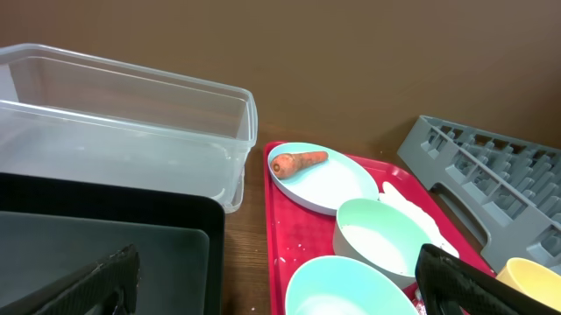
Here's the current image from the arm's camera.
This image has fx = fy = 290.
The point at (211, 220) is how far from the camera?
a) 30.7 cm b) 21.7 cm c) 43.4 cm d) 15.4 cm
a) 30.7 cm
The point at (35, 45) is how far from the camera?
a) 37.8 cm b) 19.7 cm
a) 37.8 cm
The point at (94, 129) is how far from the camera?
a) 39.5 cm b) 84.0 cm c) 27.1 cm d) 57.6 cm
c) 27.1 cm
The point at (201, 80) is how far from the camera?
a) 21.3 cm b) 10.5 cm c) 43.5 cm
c) 43.5 cm
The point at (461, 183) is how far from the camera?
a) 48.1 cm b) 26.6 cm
a) 48.1 cm
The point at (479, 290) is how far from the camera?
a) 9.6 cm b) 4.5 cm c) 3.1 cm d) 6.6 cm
d) 6.6 cm
